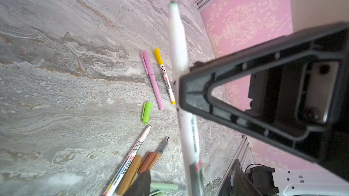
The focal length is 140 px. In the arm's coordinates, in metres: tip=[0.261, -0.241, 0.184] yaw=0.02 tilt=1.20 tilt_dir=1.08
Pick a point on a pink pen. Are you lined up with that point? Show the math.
Pink pen: pixel (152, 79)
Where the gripper would land if lowered straight down: (92, 178)
Gap right in the picture ≈ 0.064 m
Gap up in the picture ≈ 0.188 m
Picture right, in the arm's axes = (cos(yaw), sin(yaw)) = (cos(0.02), sin(0.02)) = (1.000, 0.020)
Picture up, in the arm's axes = (-sin(yaw), cos(yaw)) = (-0.020, 1.000)
Move = gap right · picture right + gap up · picture up = 0.064 · (1.000, 0.020) + 0.188 · (-0.020, 1.000) = (0.060, 0.189) m
Target = tip + move = (0.261, -0.241) + (0.060, 0.189) = (0.321, -0.052) m
Length of the move = √(0.060² + 0.189²) = 0.198 m
Lined up (within 0.02 m)? 0.198 ≥ 0.02, so no
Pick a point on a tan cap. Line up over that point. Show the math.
Tan cap: pixel (130, 174)
Where the gripper would land if lowered straight down: (92, 178)
Gap right in the picture ≈ 0.049 m
Gap up in the picture ≈ 0.004 m
Picture right, in the arm's axes = (cos(yaw), sin(yaw)) = (cos(0.02), sin(0.02)) = (1.000, 0.020)
Picture up, in the arm's axes = (-sin(yaw), cos(yaw)) = (-0.020, 1.000)
Move = gap right · picture right + gap up · picture up = 0.049 · (1.000, 0.020) + 0.004 · (-0.020, 1.000) = (0.049, 0.005) m
Target = tip + move = (0.261, -0.241) + (0.049, 0.005) = (0.310, -0.236) m
Length of the move = √(0.049² + 0.005²) = 0.049 m
Lined up before moving (within 0.02 m)? 0.049 ≥ 0.02, so no
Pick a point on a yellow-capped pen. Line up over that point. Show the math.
Yellow-capped pen: pixel (164, 75)
Where the gripper would land if lowered straight down: (92, 178)
Gap right in the picture ≈ 0.096 m
Gap up in the picture ≈ 0.217 m
Picture right, in the arm's axes = (cos(yaw), sin(yaw)) = (cos(0.02), sin(0.02)) = (1.000, 0.020)
Picture up, in the arm's axes = (-sin(yaw), cos(yaw)) = (-0.020, 1.000)
Move = gap right · picture right + gap up · picture up = 0.096 · (1.000, 0.020) + 0.217 · (-0.020, 1.000) = (0.092, 0.219) m
Target = tip + move = (0.261, -0.241) + (0.092, 0.219) = (0.353, -0.022) m
Length of the move = √(0.092² + 0.219²) = 0.238 m
Lined up before moving (within 0.02 m)? 0.238 ≥ 0.02, so no
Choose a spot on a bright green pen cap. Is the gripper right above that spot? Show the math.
Bright green pen cap: pixel (146, 112)
Where the gripper would land if lowered straight down: (92, 178)
Gap right in the picture ≈ 0.062 m
Gap up in the picture ≈ 0.110 m
Picture right, in the arm's axes = (cos(yaw), sin(yaw)) = (cos(0.02), sin(0.02)) = (1.000, 0.020)
Picture up, in the arm's axes = (-sin(yaw), cos(yaw)) = (-0.020, 1.000)
Move = gap right · picture right + gap up · picture up = 0.062 · (1.000, 0.020) + 0.110 · (-0.020, 1.000) = (0.060, 0.111) m
Target = tip + move = (0.261, -0.241) + (0.060, 0.111) = (0.321, -0.130) m
Length of the move = √(0.060² + 0.111²) = 0.126 m
Lined up (within 0.02 m)? 0.126 ≥ 0.02, so no
